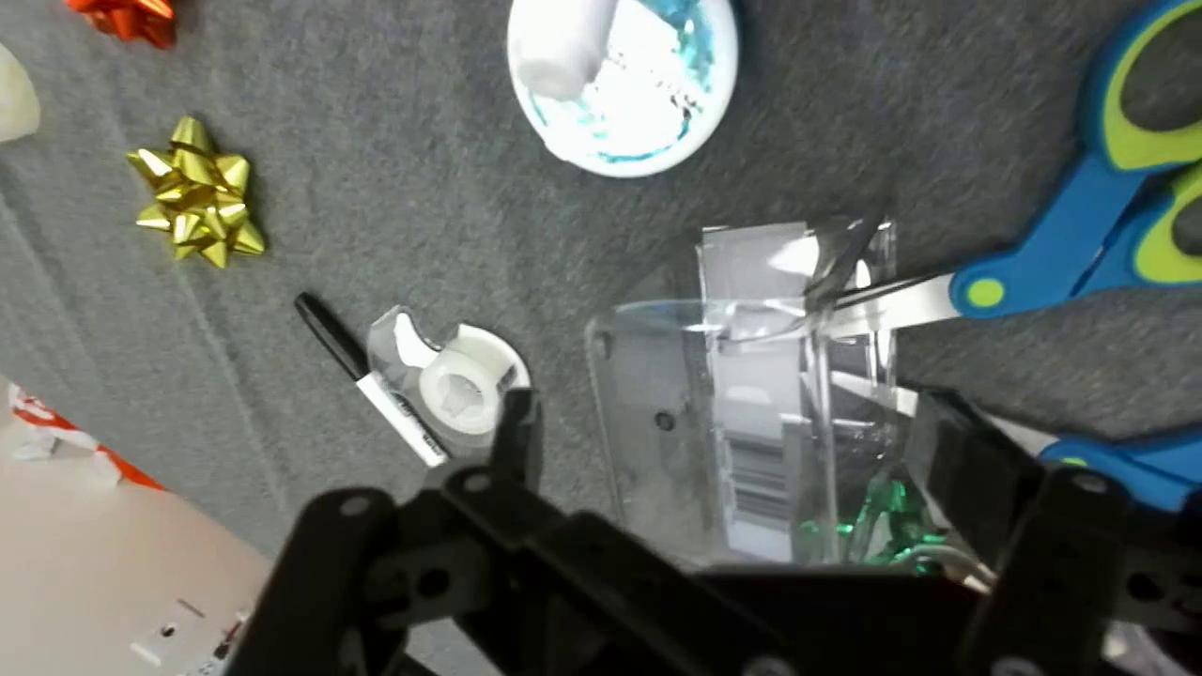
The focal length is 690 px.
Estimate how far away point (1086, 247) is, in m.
0.200
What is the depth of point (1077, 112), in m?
0.193
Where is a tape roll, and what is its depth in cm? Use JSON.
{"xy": [465, 381], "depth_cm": 32.0}
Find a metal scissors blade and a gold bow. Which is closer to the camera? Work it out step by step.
Metal scissors blade: pixel (895, 397), depth ≈ 25.5 cm
Gold bow: pixel (198, 179), depth ≈ 31.4 cm
Compare the depths: 25.5 < 31.4
Answer: metal scissors blade
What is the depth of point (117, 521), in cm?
159.7
